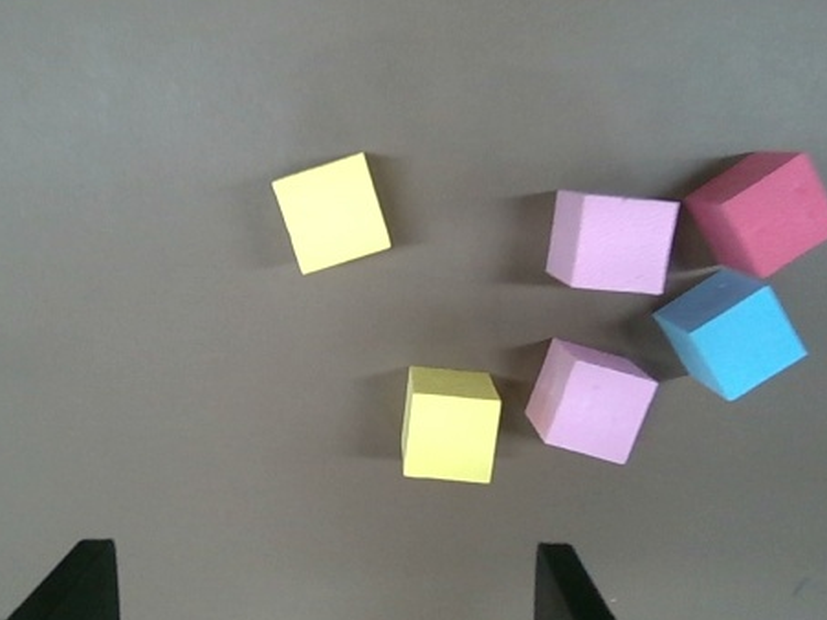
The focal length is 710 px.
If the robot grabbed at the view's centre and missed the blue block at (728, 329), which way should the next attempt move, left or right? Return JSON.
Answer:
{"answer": "right"}
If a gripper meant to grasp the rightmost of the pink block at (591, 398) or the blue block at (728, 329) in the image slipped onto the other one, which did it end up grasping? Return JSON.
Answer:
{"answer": "the pink block"}
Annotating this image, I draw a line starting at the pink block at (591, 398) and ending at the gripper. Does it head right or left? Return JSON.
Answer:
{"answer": "left"}
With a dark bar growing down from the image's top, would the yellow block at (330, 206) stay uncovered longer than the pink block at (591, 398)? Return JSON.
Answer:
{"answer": "no"}
